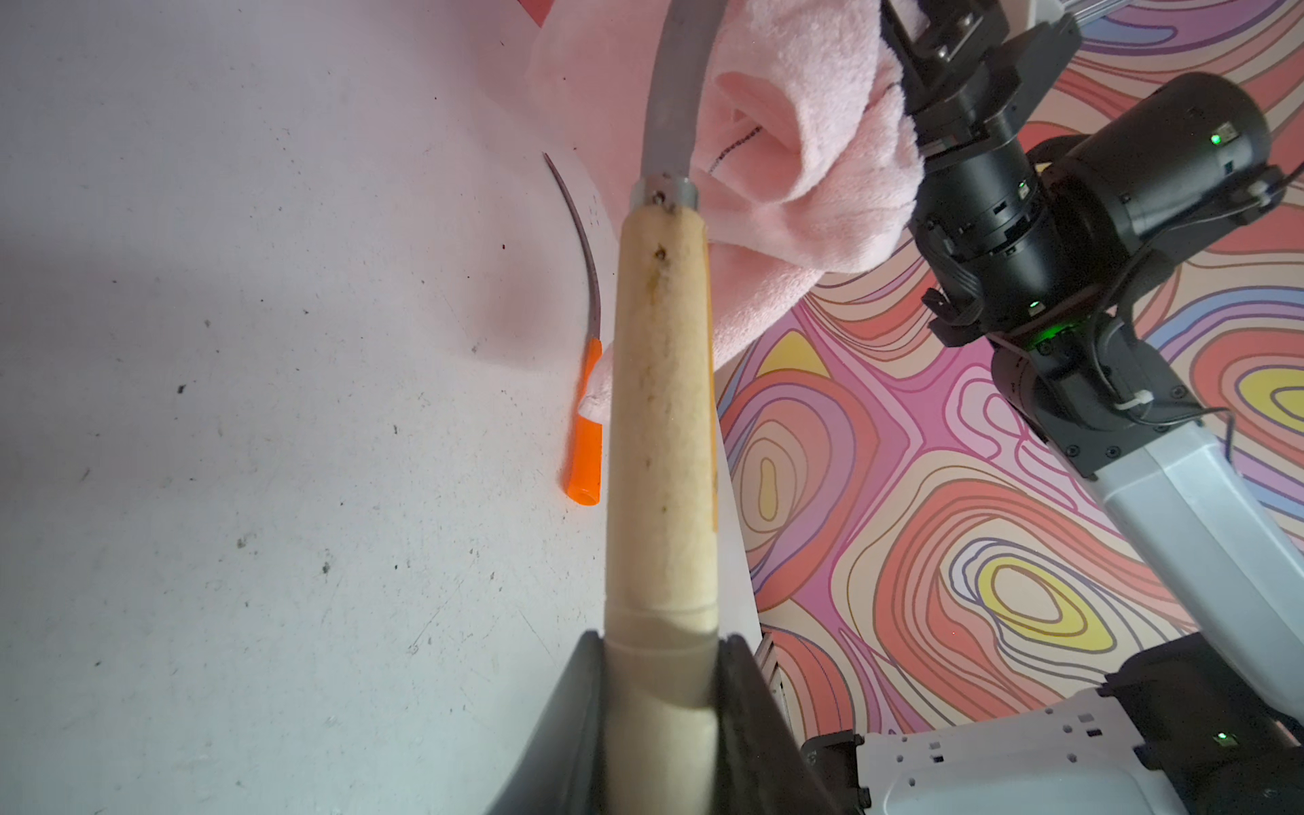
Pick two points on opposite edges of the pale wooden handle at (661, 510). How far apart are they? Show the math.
Physical span ~ 1.9 cm
Edge pixels: (608, 510), (715, 510)
Span in pixels = 715 - 608 = 107 px
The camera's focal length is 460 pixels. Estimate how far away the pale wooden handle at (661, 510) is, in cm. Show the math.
Depth = focal length * physical span / span in pixels = 460 * 1.9 / 107 = 8.2 cm
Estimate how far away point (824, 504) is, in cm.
70.9
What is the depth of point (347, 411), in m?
0.21
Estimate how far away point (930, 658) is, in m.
0.64
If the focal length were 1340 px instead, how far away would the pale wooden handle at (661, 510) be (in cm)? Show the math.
Depth = focal length * physical span / span in pixels = 1340 * 1.9 / 107 = 23.8 cm
